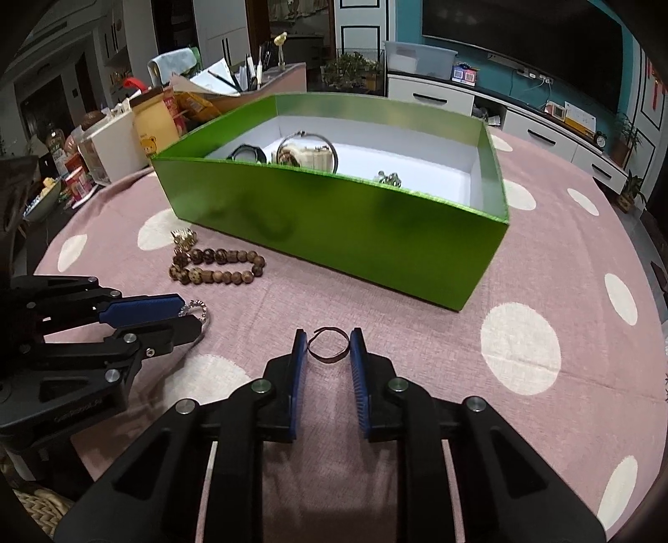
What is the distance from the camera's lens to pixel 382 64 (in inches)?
56.46

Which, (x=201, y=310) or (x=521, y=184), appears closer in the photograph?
(x=201, y=310)

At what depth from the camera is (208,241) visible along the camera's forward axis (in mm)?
205

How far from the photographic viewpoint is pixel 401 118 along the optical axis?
0.824 feet

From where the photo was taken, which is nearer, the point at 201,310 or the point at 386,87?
the point at 201,310

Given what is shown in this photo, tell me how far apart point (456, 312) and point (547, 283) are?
10.2 cm

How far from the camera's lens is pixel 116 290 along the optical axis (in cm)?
12.0

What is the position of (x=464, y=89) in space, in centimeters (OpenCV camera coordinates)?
(86.3, -117.5, 118.4)

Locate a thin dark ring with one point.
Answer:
(328, 345)

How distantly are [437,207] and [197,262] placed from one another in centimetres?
17.6

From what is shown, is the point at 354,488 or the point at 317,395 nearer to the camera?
the point at 354,488

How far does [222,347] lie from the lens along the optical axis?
0.142 m

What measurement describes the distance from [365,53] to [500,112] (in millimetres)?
1113

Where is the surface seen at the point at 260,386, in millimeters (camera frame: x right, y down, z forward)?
(-23, 38, 77)

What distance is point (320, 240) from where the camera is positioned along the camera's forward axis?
15.8 cm

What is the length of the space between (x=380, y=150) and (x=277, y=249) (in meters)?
0.199

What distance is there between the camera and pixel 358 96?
251 mm

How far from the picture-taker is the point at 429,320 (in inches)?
5.85
